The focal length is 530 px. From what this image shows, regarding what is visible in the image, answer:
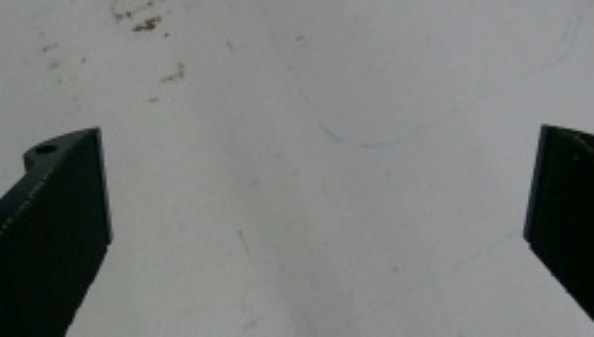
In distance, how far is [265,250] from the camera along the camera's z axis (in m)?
0.274

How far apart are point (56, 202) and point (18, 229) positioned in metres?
0.013

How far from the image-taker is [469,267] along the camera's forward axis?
28.7 cm

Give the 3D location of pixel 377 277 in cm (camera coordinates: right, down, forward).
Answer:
(4.0, 5.5, 28.0)

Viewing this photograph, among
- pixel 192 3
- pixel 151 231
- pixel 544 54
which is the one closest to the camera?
pixel 151 231

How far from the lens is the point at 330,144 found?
287mm

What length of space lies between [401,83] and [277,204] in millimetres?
98

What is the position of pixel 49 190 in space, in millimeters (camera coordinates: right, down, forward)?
(-38, 3, 78)

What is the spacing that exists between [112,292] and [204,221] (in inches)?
2.22

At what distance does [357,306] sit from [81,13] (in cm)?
21.6

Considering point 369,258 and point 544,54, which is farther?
point 544,54

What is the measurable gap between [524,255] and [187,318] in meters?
0.179

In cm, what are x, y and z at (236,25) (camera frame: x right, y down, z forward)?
(-3.4, -8.1, 29.0)

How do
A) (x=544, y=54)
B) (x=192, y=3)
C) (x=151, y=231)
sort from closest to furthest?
(x=151, y=231) < (x=192, y=3) < (x=544, y=54)

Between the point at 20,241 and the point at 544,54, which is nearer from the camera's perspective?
the point at 20,241

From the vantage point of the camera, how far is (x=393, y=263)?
0.924 ft

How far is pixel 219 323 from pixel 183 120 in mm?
105

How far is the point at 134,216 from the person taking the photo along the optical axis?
0.267m

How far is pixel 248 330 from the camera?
26.7cm

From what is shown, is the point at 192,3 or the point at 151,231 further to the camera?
the point at 192,3

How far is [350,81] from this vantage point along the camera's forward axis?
0.964ft

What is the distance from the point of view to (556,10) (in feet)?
1.045

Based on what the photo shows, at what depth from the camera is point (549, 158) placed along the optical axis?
3.94 inches
